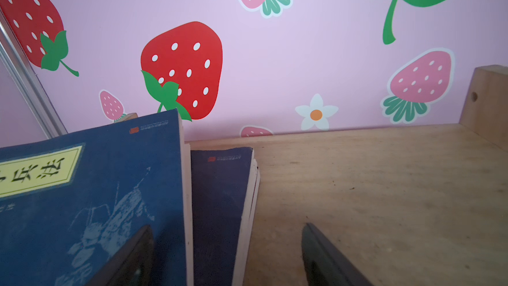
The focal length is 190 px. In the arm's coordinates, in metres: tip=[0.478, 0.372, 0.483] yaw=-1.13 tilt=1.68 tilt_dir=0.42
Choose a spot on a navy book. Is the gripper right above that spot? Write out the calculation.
Navy book: pixel (52, 201)
Going straight down, the gripper lands at: (237, 282)
Error right in the picture ≈ -0.110 m
Error up in the picture ≈ 0.031 m
Picture right, in the arm's axes = (cos(yaw), sin(yaw)) = (cos(-1.13), sin(-1.13)) = (0.427, -0.904)
Picture up, in the arm's axes = (-sin(yaw), cos(yaw)) = (0.904, 0.427)
Move = error right * picture right + error up * picture up = -0.110 * (0.427, -0.904) + 0.031 * (0.904, 0.427) = (-0.019, 0.113) m
Target = tip + move = (0.478, 0.372) + (-0.019, 0.113) = (0.459, 0.485) m
Length of the move = sqrt((-0.019)^2 + 0.113^2) = 0.115 m
Lined up (within 0.02 m)? 0.115 >= 0.02, so no
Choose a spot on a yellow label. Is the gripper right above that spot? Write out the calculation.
Yellow label: pixel (4, 184)
Going straight down, the gripper lands at: (237, 282)
Error right in the picture ≈ -0.159 m
Error up in the picture ≈ 0.049 m
Picture right, in the arm's axes = (cos(yaw), sin(yaw)) = (cos(-1.13), sin(-1.13)) = (0.427, -0.904)
Picture up, in the arm's axes = (-sin(yaw), cos(yaw)) = (0.904, 0.427)
Move = error right * picture right + error up * picture up = -0.159 * (0.427, -0.904) + 0.049 * (0.904, 0.427) = (-0.024, 0.165) m
Target = tip + move = (0.478, 0.372) + (-0.024, 0.165) = (0.454, 0.537) m
Length of the move = sqrt((-0.024)^2 + 0.165^2) = 0.167 m
Lined up (within 0.02 m)? 0.167 >= 0.02, so no
